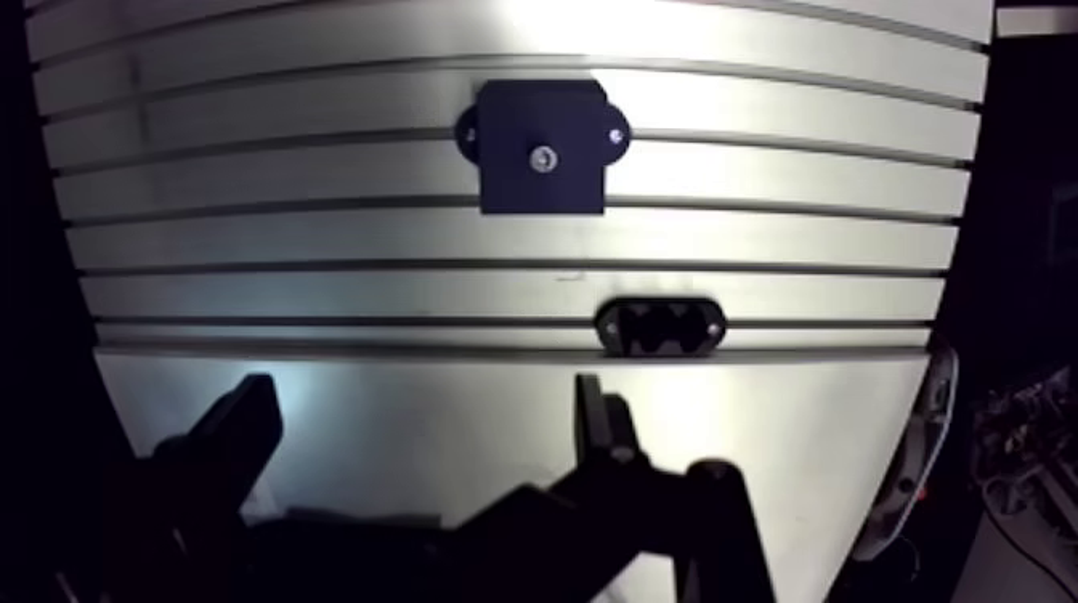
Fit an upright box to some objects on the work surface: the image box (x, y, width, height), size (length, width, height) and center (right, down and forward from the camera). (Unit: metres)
dark blue square block: [457, 80, 173, 135], [0.113, 0.077, 0.076], [0.004, -0.102, 0.377] m

